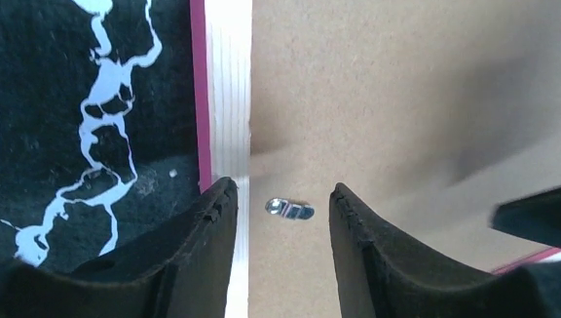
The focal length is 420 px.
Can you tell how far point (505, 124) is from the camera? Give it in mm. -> approximately 222 mm
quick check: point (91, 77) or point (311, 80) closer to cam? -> point (91, 77)
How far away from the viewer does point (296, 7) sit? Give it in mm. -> approximately 140 mm
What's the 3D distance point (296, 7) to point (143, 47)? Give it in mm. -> approximately 52 mm
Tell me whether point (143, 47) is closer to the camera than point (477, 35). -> yes
